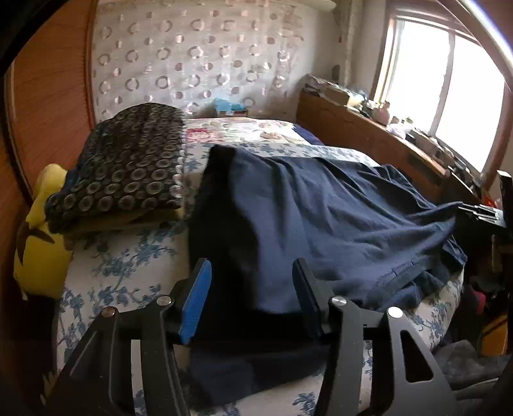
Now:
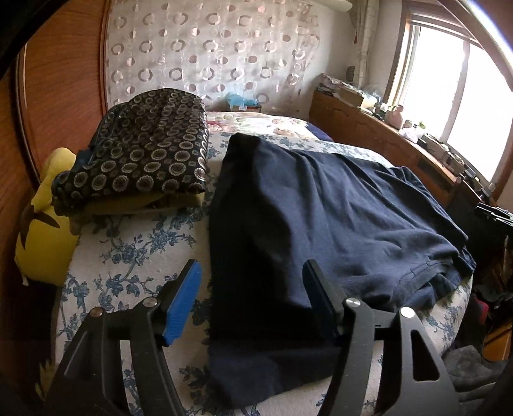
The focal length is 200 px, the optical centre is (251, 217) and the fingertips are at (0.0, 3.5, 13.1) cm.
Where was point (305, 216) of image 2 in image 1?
[278, 224]
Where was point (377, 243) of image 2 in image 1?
[356, 245]
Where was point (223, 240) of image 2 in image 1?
[200, 252]
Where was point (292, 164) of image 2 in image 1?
[267, 172]
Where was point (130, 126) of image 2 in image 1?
[114, 144]
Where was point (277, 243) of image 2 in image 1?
[249, 253]
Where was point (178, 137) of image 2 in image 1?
[156, 155]
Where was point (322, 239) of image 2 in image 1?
[296, 245]
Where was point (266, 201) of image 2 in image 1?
[239, 212]
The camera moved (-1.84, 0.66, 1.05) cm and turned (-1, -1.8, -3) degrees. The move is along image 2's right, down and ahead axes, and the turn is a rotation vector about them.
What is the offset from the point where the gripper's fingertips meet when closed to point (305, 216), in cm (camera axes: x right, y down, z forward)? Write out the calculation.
Match in image 1: (278, 224)
Lens distortion: too large to triangulate
Depth by eye ≈ 18.7 cm
Right of the camera ≈ 5.2 cm
Down from the camera ≈ -0.1 cm
Offset = (right, down, depth) - fingertips = (5.2, -0.1, 18.7) - (0.0, 3.5, 13.1) = (5.2, -3.6, 5.6) cm
Between the fingers? no
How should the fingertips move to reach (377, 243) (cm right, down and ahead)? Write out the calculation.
Match in image 1: (356, 245)
Lens distortion: too large to triangulate
Depth by eye ≈ 19.8 cm
Right of the camera ≈ 14.8 cm
Down from the camera ≈ 3.0 cm
Offset = (right, down, depth) - fingertips = (14.8, 3.0, 19.8) - (0.0, 3.5, 13.1) = (14.8, -0.5, 6.7) cm
Between the fingers? no
